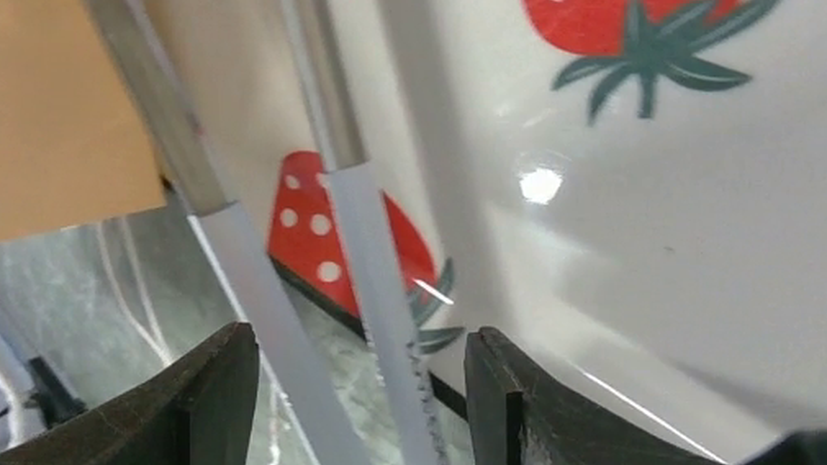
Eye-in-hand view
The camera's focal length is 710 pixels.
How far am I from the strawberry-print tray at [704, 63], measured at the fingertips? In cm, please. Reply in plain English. 8.3 centimetres in a straight line.
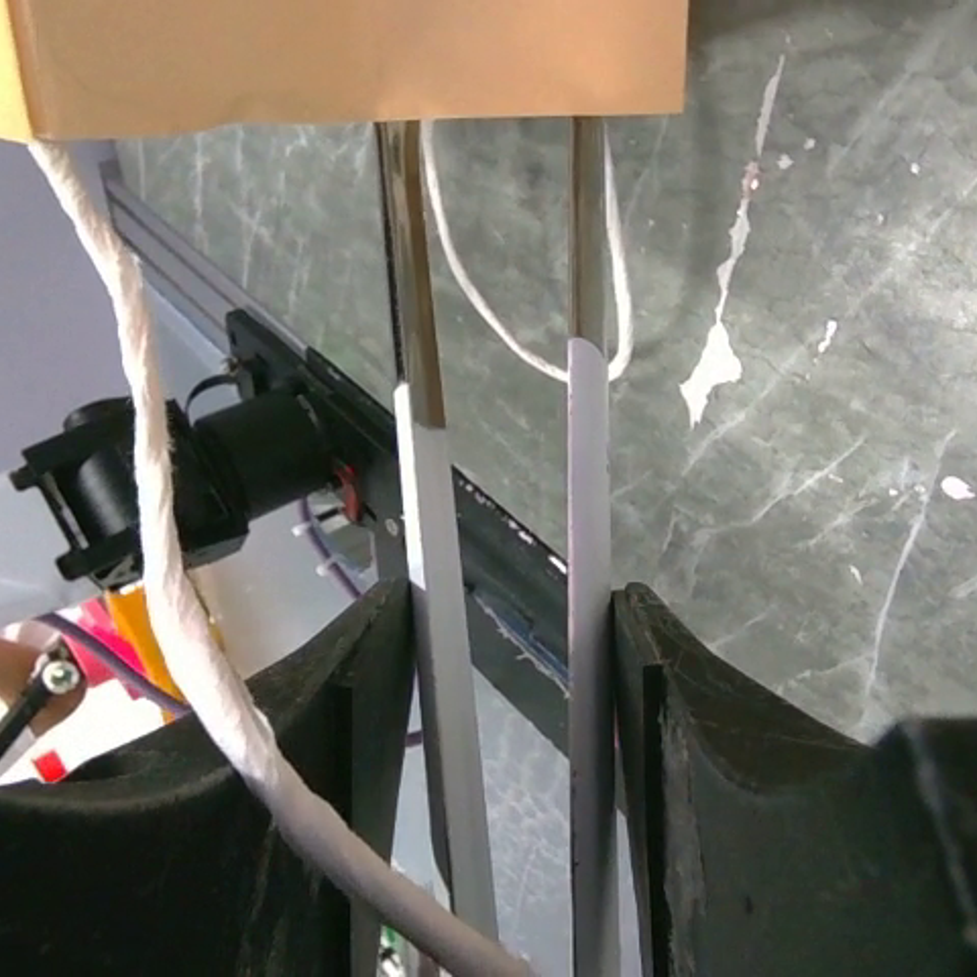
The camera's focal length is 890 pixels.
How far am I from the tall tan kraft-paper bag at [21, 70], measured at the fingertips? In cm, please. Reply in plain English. 9.8 centimetres in a straight line.
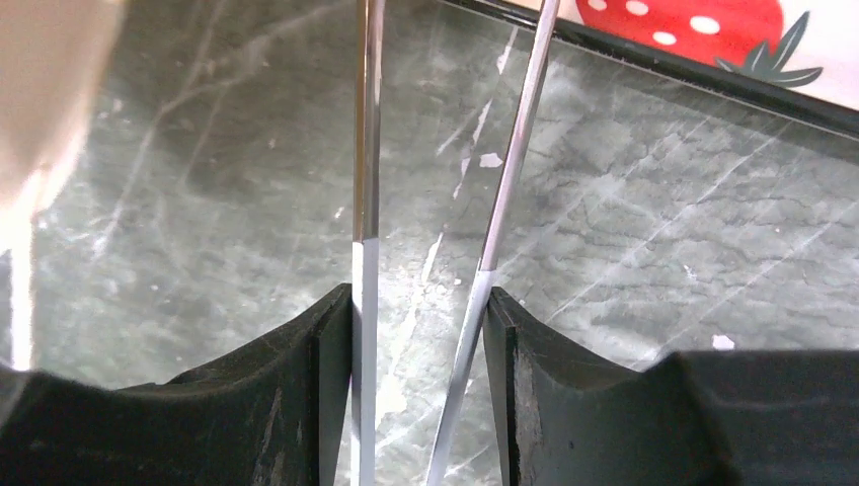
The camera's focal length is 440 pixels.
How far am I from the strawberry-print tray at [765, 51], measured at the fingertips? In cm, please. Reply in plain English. 13.7 centimetres in a straight line.
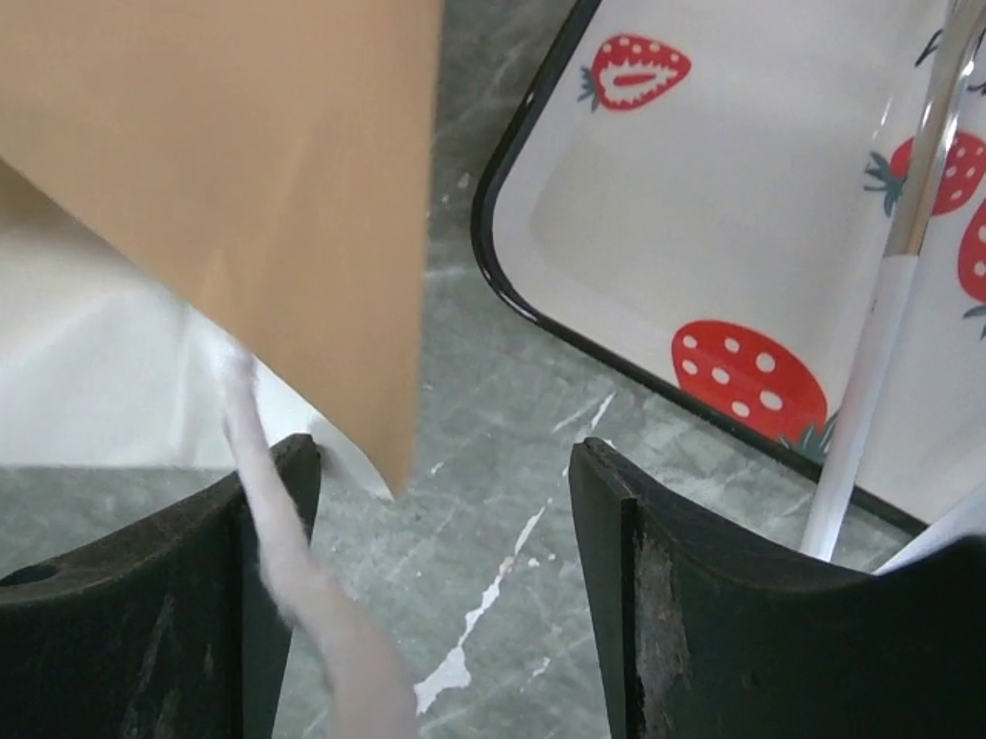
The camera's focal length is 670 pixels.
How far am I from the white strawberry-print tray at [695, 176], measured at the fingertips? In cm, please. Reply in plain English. 18.2 centimetres in a straight line.
